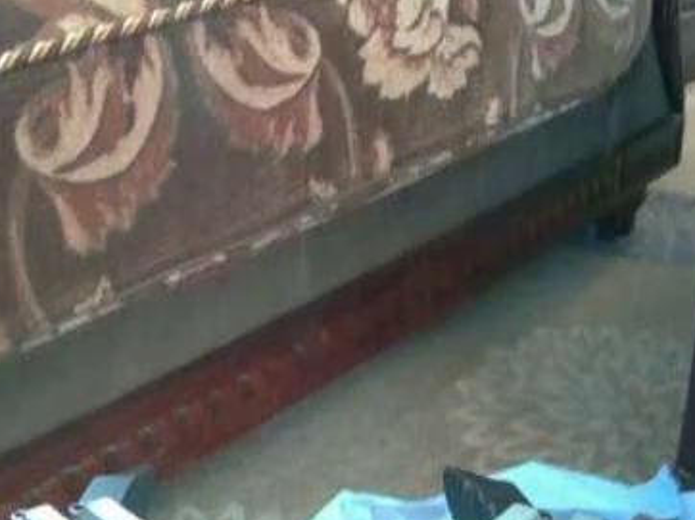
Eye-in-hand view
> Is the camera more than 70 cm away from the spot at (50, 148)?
no
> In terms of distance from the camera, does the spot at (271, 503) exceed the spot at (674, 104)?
no
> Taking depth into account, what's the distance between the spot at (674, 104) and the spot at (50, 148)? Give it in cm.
approximately 119.4 cm
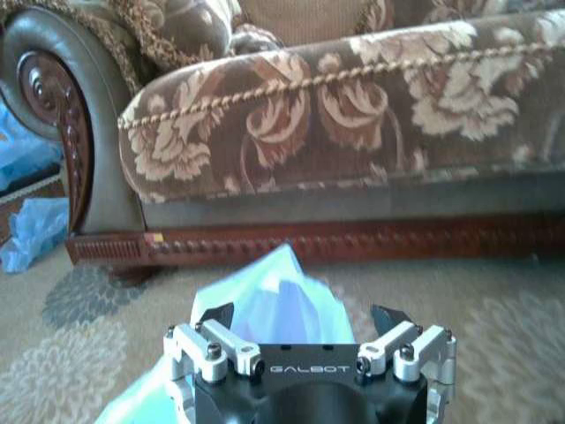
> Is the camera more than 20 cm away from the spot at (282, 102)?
yes
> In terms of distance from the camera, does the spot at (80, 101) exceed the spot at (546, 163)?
yes
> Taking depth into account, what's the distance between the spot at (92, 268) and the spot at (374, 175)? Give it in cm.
approximately 99.7 cm
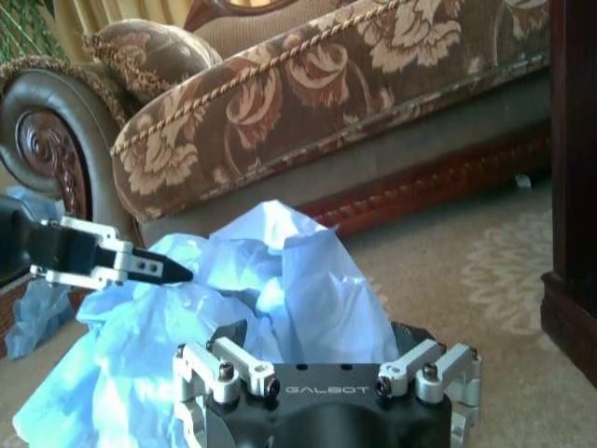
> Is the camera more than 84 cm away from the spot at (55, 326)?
yes
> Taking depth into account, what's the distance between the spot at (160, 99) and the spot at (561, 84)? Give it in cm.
approximately 76.3 cm
